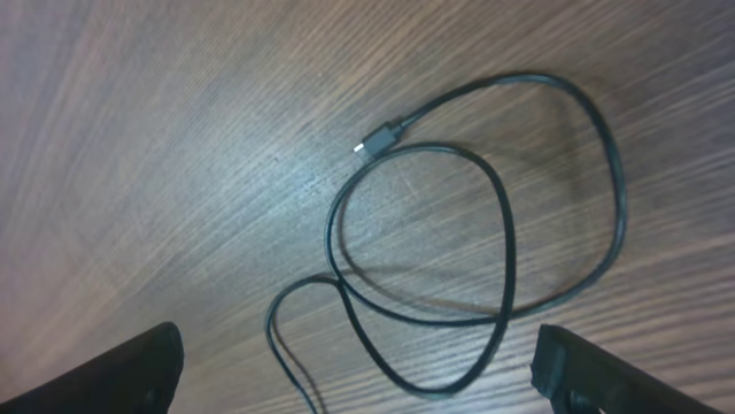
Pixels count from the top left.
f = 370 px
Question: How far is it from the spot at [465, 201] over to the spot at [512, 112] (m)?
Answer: roughly 0.042m

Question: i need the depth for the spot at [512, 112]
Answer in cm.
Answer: roughly 14.6cm

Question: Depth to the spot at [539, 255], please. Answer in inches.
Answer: roughly 6.2in

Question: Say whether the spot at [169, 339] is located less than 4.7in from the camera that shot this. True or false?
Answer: true

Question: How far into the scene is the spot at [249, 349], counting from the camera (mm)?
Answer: roughly 262mm

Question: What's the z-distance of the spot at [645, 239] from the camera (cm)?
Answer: roughly 13.8cm

